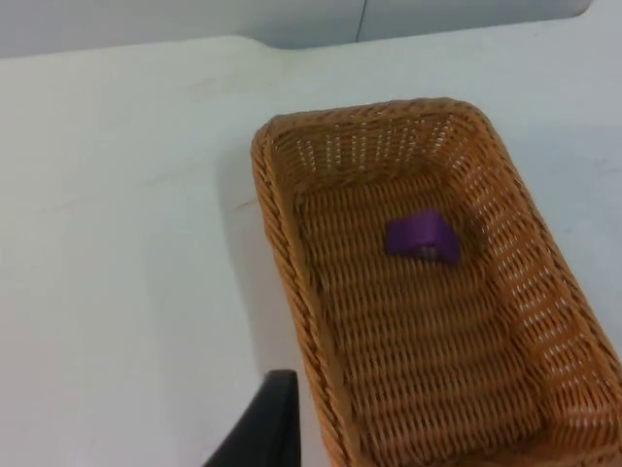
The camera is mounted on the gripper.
**Would you mind estimating how wide the block is? Measure in millimeters. No need to be exact. Digits only.**
39

**Next: overall length of the block. Measure in millimeters. No need to be exact. Digits only.**
63

**What's the distance from my viewpoint to the block? Measure in millimeters. No need to be exact. Digits only.**
463

